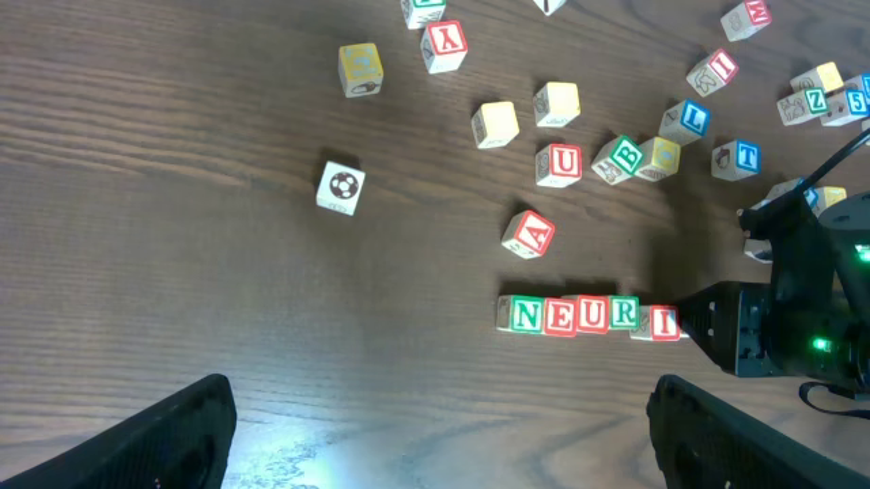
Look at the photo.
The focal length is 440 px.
The way the red-faced cube at pixel x=560, y=156 must go, vertically in the frame, to land at the patterned cube at pixel x=530, y=232 is down.
For the patterned cube at pixel x=530, y=232 to get to the yellow-faced cube at pixel x=360, y=69, it must be dragged across the image to the left.
If the robot picked up the red-faced cube at pixel x=560, y=156, it would carry it to the yellow-faced cube at pixel x=360, y=69 by moving it to the left in the frame.
In image terms, the vertical direction the patterned cube at pixel x=530, y=232 must move to reach the yellow-faced cube at pixel x=360, y=69 is up.
